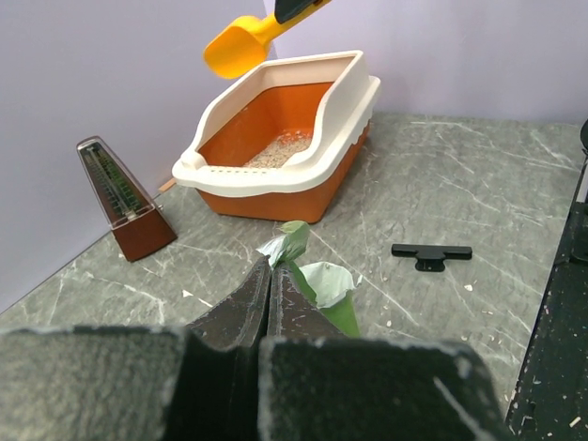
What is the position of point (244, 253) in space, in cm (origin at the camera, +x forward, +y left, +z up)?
(58.2, 7.8, -5.3)

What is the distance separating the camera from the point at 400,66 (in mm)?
805

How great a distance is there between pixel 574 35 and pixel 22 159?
939 millimetres

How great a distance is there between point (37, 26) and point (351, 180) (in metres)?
0.575

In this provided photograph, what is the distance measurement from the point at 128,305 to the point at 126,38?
0.499 m

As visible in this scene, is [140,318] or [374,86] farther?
[374,86]

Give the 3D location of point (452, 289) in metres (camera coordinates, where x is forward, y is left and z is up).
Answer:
(0.442, -0.191, -0.083)

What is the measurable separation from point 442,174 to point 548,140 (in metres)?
0.191

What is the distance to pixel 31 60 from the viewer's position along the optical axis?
0.585 meters

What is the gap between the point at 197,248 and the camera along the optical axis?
62.2 centimetres

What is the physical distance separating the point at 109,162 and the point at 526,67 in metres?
0.746

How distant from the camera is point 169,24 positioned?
75.0 cm

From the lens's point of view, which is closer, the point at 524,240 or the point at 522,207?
the point at 524,240

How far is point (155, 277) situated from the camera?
0.589 meters

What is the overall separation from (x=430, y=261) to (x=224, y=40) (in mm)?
381

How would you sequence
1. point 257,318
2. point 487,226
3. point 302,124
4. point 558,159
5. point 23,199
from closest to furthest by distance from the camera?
point 257,318 < point 487,226 < point 558,159 < point 23,199 < point 302,124

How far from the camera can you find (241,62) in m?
0.477

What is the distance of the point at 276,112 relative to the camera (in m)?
0.846

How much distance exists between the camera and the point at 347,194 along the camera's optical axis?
0.638 m

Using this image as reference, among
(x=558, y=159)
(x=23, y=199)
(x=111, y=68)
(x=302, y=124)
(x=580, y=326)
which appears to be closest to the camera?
(x=580, y=326)

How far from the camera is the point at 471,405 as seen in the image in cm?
3.0

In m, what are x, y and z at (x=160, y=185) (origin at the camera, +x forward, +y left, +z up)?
(0.828, 0.303, 0.080)

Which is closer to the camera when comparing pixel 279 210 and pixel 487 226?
pixel 487 226
